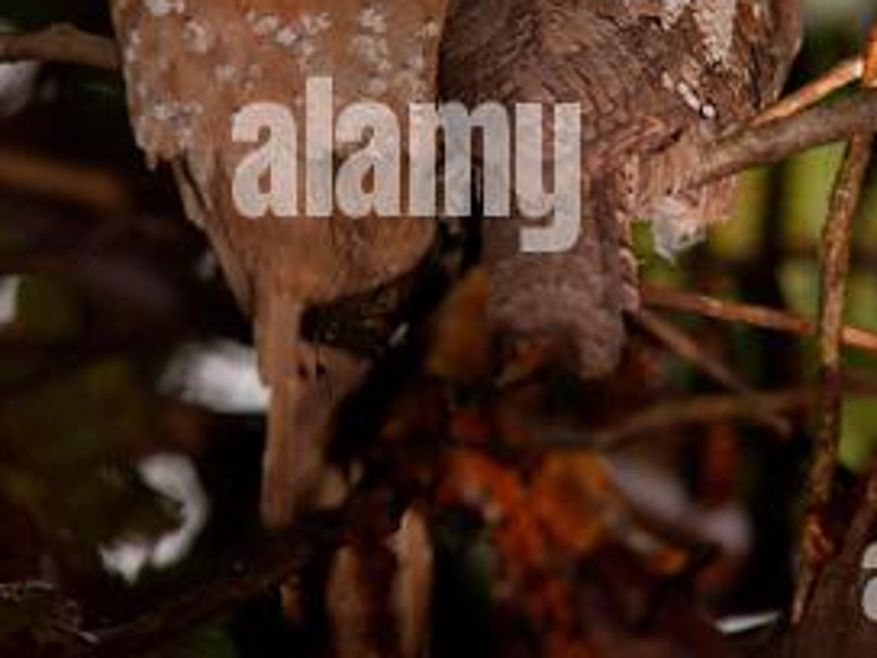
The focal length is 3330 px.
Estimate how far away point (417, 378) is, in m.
0.858
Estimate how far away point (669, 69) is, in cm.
100.1
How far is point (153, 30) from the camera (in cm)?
108.4
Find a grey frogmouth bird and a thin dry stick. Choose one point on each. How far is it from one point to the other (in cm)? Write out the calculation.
Grey frogmouth bird: pixel (623, 20), depth ≈ 99.5 cm
Thin dry stick: pixel (704, 359), depth ≈ 108.0 cm
Offset across the image ≈ 11.0 cm
Depth offset = 108.0 - 99.5 = 8.5 cm
Total distance = √(offset across the image² + depth offset²) = √(11.0² + 8.5²) = 13.9 cm
